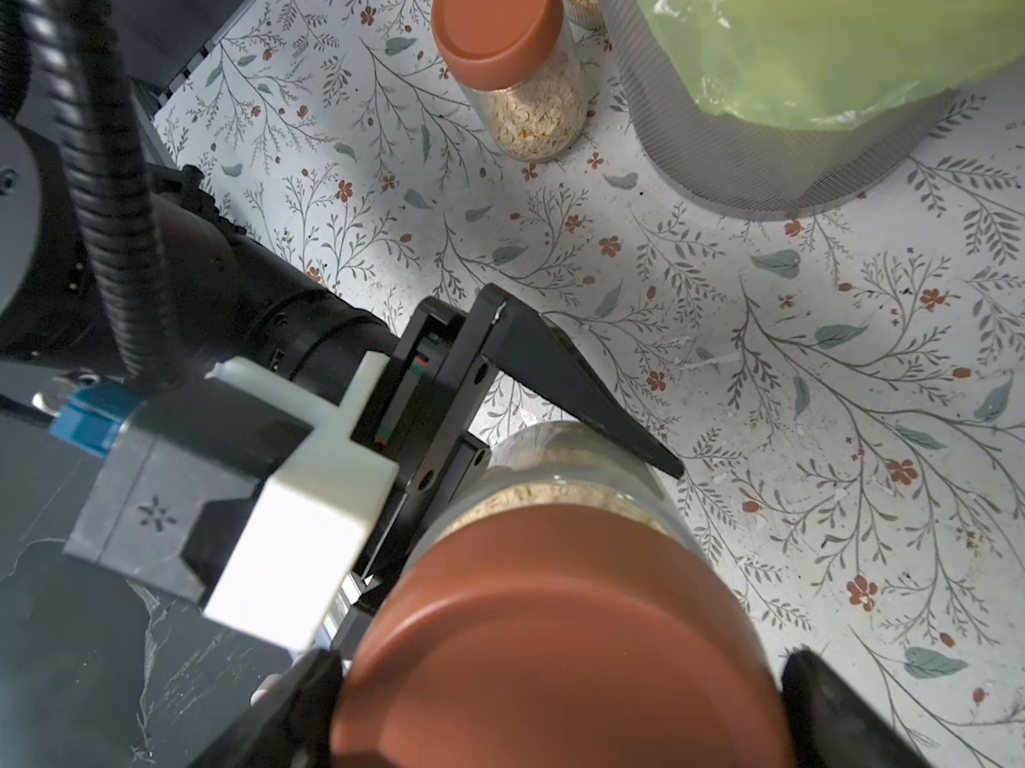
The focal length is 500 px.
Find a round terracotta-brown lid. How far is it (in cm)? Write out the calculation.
Location: (561, 709)
Opposite edges: (347, 677), (771, 677)
Apparent size = 771 − 347 = 424 px
True size ≈ 7.0 cm
Depth = focal length × true size / apparent size = 500 × 7.0 / 424 = 8.3 cm
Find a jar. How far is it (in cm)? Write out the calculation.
Location: (496, 10)
Opposite edges: (451, 75), (571, 37)
Apparent size = √((571 − 451)² + (75 − 37)²) = 126 px
True size ≈ 8.2 cm
Depth = focal length × true size / apparent size = 500 × 8.2 / 126 = 32.5 cm
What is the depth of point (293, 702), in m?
0.077
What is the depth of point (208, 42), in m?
0.558
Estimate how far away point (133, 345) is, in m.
0.099
